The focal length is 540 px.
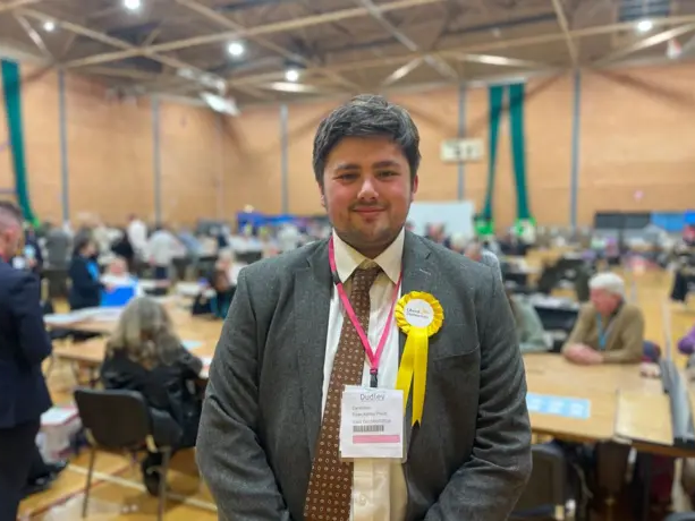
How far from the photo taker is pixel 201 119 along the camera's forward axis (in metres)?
16.1

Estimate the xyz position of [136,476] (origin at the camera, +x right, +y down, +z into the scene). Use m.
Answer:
(-1.32, 1.35, 3.36)

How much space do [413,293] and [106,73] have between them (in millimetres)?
13992

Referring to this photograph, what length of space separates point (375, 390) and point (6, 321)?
1.77m

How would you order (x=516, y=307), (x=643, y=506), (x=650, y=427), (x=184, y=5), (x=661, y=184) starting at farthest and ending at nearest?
(x=661, y=184), (x=184, y=5), (x=516, y=307), (x=643, y=506), (x=650, y=427)

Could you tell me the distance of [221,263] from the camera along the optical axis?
4.91 meters

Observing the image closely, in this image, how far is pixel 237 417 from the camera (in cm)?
107

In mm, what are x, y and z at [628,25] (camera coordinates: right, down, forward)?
(5022, -4202, 9591)

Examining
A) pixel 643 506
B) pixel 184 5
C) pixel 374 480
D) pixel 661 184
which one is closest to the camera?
pixel 374 480

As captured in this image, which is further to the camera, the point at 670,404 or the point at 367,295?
the point at 670,404

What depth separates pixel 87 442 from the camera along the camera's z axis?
3.77 m

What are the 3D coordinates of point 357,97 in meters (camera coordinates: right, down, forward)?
(0.02, -0.32, 1.06)

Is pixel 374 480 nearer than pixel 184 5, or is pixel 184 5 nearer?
pixel 374 480

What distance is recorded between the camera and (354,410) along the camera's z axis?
40.7 inches

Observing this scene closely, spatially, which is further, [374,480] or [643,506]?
[643,506]

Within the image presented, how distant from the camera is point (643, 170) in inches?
500

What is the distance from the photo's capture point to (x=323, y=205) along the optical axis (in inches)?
44.3

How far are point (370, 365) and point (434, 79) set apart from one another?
14.4m

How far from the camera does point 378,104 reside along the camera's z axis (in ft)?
3.39

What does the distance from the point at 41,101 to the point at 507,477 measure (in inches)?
535

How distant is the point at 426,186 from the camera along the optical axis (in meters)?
14.4

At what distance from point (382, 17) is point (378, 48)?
2.21 meters

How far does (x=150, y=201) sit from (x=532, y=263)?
10.0 m
